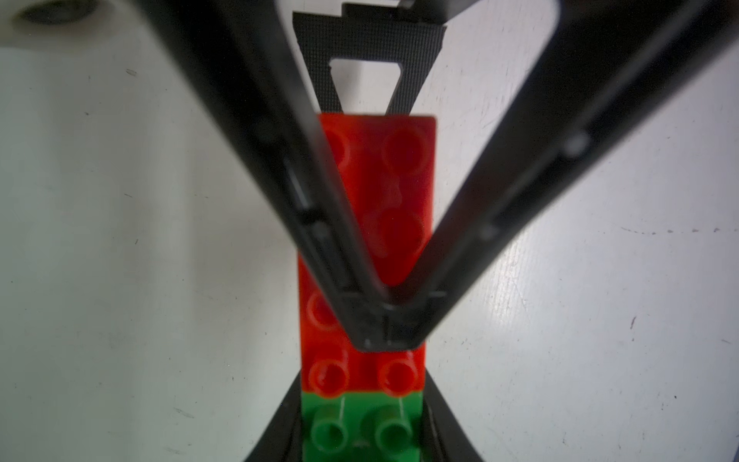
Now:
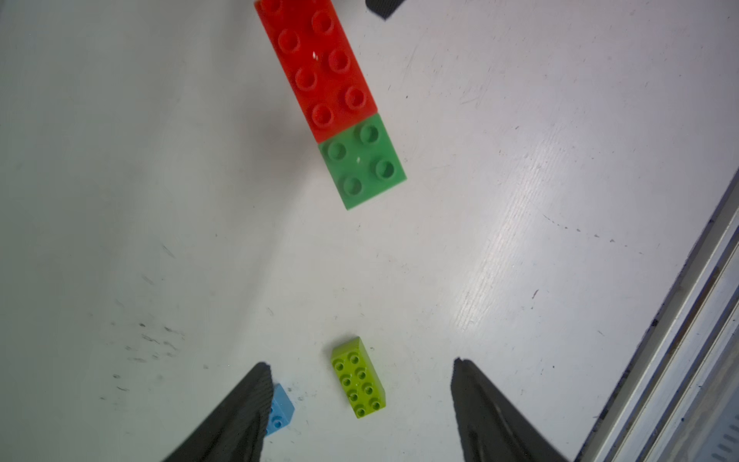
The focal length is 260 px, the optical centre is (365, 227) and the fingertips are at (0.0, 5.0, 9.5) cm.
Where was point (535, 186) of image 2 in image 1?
[603, 198]
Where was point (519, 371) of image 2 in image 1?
[635, 414]
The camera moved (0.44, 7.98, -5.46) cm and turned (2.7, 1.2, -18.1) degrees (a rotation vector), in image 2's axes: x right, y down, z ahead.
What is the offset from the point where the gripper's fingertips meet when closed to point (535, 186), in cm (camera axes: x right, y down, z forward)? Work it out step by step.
In image 1: (603, 198)
Lens distortion: small
With the camera's turn undone = (603, 198) rotated by (-2.7, -1.2, 18.1) degrees = (589, 284)
Disparity in y = 284 - 186 = 98 px
Pixels from centre = 284 - 227 = 57 px
Depth = (focal length * move down - pixels from centre * move ahead) / disparity = (260 * 7.98 - 57 * (-5.46)) / 98 = (2074.8 - (-311.22)) / 98 = 2386.02 / 98 = 24.3 cm
Right of the camera: about 16.0 cm
Down from the camera: about -3.6 cm
Offset = (right, down, depth) - fingertips = (16.0, -3.6, 24.3) - (0.0, 5.0, 9.5) = (16.0, -8.6, 14.8) cm
Between the fingers? no
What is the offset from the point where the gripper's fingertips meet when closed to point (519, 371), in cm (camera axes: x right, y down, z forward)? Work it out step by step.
In image 1: (635, 414)
Lens distortion: small
With the camera's turn undone = (635, 414) rotated by (-2.7, -1.2, 18.1) degrees = (561, 506)
Disparity in y = 506 - 371 = 135 px
Pixels from centre = 506 - 227 = 279 px
Depth = (focal length * move down - pixels from centre * move ahead) / disparity = (260 * 7.98 - 279 * (-5.46)) / 135 = (2074.8 - (-1523.34)) / 135 = 3598.14 / 135 = 26.7 cm
Right of the camera: about 16.0 cm
Down from the camera: about 13.9 cm
Offset = (right, down, depth) - fingertips = (16.0, 13.9, 26.7) - (0.0, 5.0, 9.5) = (16.0, 8.9, 17.2) cm
Between the fingers? no
